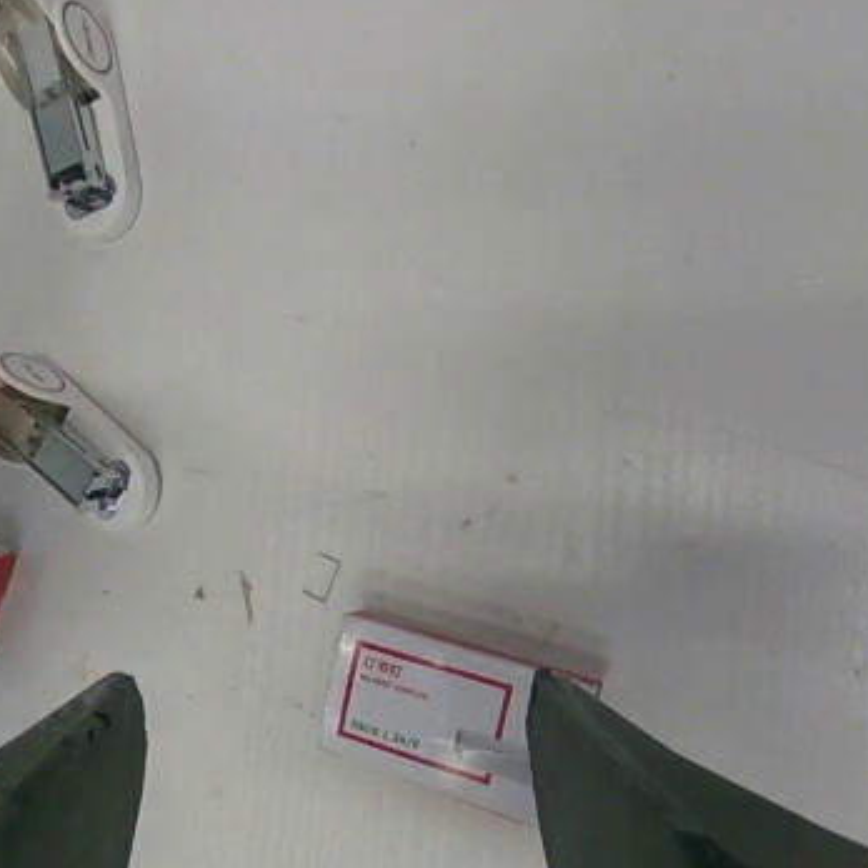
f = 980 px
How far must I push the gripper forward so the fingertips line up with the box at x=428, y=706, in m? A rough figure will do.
About 0.05 m.

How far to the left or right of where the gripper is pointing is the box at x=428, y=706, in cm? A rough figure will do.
2 cm right.

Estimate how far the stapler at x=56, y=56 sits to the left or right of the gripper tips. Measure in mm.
83 mm left.

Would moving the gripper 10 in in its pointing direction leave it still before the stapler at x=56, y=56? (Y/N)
N.

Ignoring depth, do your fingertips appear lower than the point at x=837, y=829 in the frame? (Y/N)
N.

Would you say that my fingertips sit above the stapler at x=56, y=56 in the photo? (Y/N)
N.

